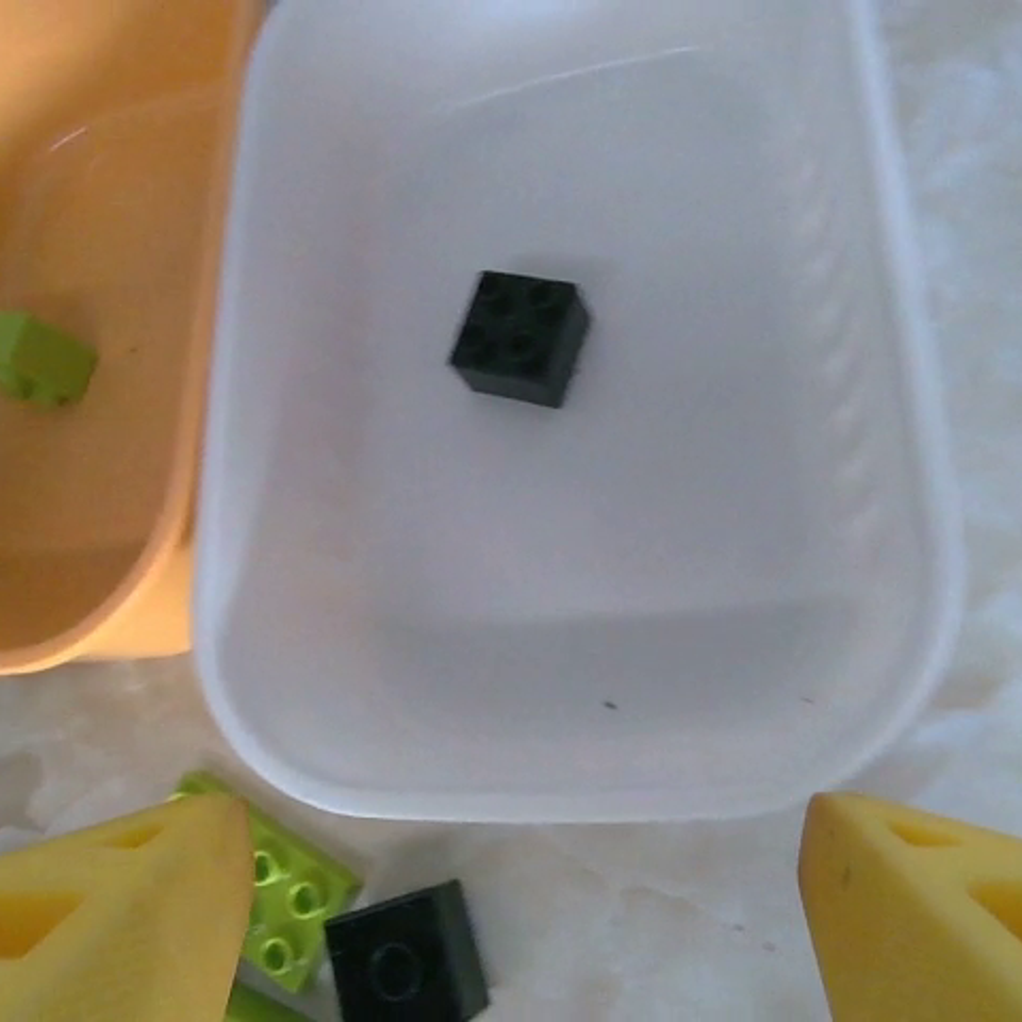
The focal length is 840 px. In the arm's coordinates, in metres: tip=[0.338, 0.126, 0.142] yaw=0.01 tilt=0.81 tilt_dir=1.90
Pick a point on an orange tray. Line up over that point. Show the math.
Orange tray: pixel (37, 154)
Where the gripper would land: (638, 815)
Error right in the image ≈ -0.245 m
Error up in the image ≈ 0.250 m
Image right, in the arm's axes = (cos(yaw), sin(yaw)) = (cos(0.01), sin(0.01)) = (1.000, 0.010)
Image up, in the arm's axes = (-sin(yaw), cos(yaw)) = (-0.010, 1.000)
Move = error right × image right + error up × image up = -0.245 × (1.000, 0.010) + 0.250 × (-0.010, 1.000) = (-0.247, 0.248) m
Goal = tip + move = (0.338, 0.126) + (-0.247, 0.248) = (0.091, 0.374) m
Length of the move = √((-0.247)² + 0.248²) = 0.350 m
Lined up before moving (within 0.02 m)? 0.350 ≥ 0.02, so no
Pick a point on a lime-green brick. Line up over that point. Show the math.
Lime-green brick: pixel (37, 363)
Where the gripper would land: (638, 815)
Error right in the image ≈ -0.210 m
Error up in the image ≈ 0.145 m
Image right, in the arm's axes = (cos(yaw), sin(yaw)) = (cos(0.01), sin(0.01)) = (1.000, 0.010)
Image up, in the arm's axes = (-sin(yaw), cos(yaw)) = (-0.010, 1.000)
Move = error right × image right + error up × image up = -0.210 × (1.000, 0.010) + 0.145 × (-0.010, 1.000) = (-0.211, 0.143) m
Goal = tip + move = (0.338, 0.126) + (-0.211, 0.143) = (0.127, 0.269) m
Length of the move = √((-0.211)² + 0.143²) = 0.255 m
Lined up before moving (within 0.02 m)? 0.255 ≥ 0.02, so no
